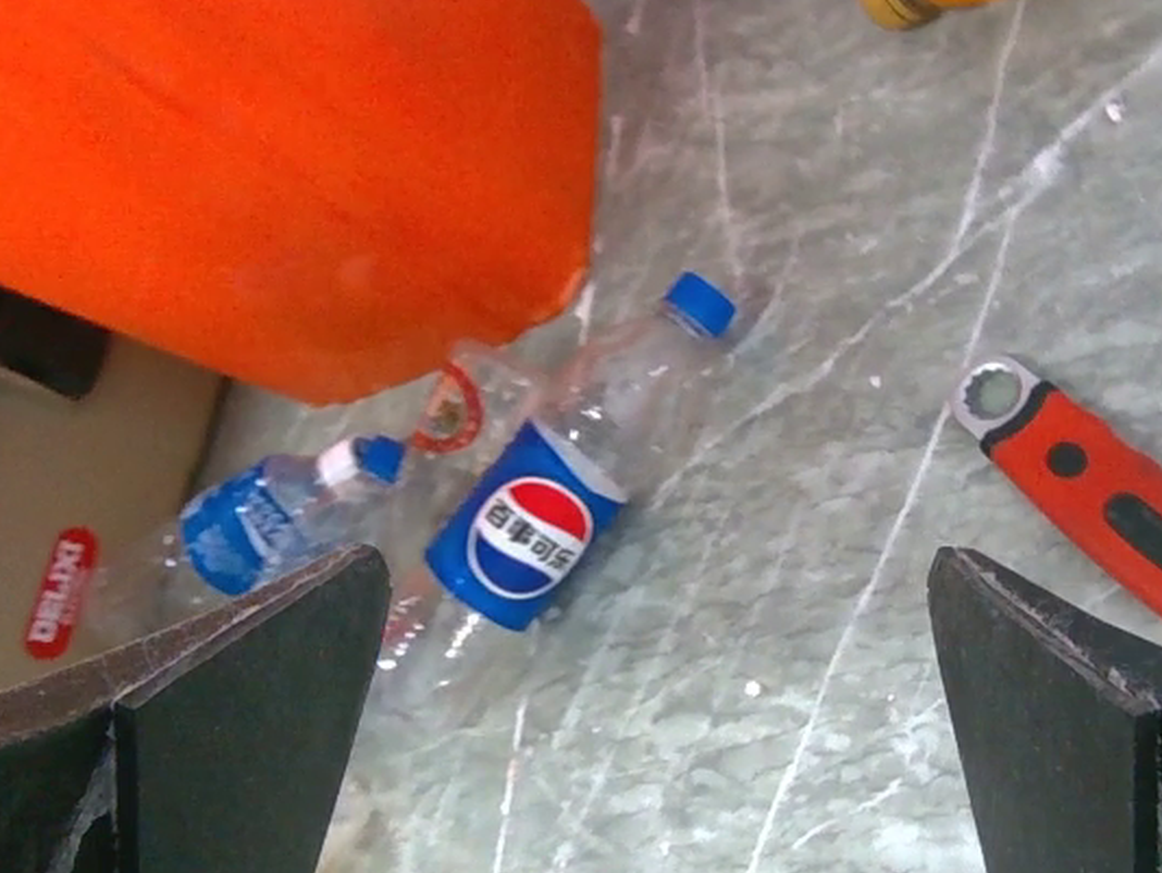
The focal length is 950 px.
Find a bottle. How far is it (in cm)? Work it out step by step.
Location: (590, 449)
Endpoints: (399, 713), (706, 282)
Apparent span = √((706 - 399)² + (713 - 282)²) = 529 px
Actual span ≈ 24.1 cm
Distance from the camera = focal length · actual span / apparent span = 950 · 24.1 / 529 = 43.3 cm
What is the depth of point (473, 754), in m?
0.427
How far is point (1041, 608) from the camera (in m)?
0.112
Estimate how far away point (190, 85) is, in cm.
34.4
